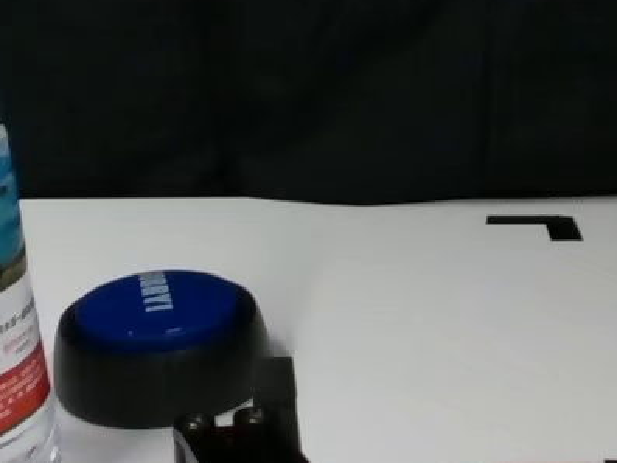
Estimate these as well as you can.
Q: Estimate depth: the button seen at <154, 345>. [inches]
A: About 13.5 inches.
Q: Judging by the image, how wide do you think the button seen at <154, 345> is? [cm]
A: I'd estimate 8.1 centimetres.
